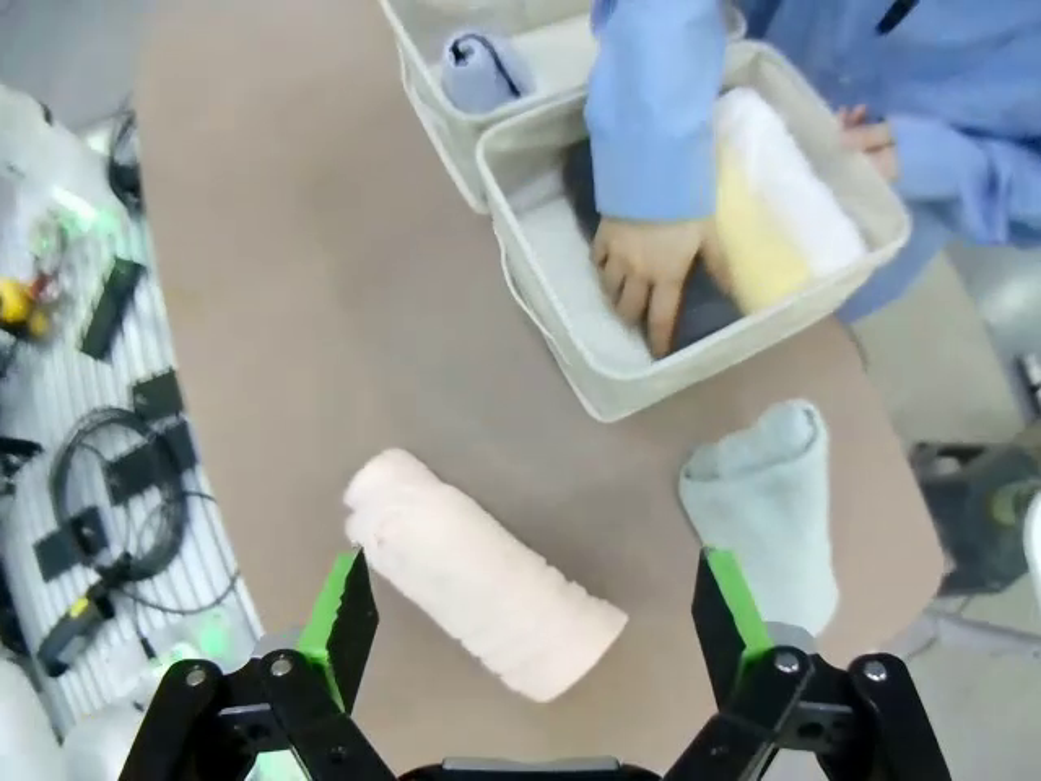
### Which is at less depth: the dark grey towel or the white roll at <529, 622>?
white roll

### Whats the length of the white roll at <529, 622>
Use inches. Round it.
9

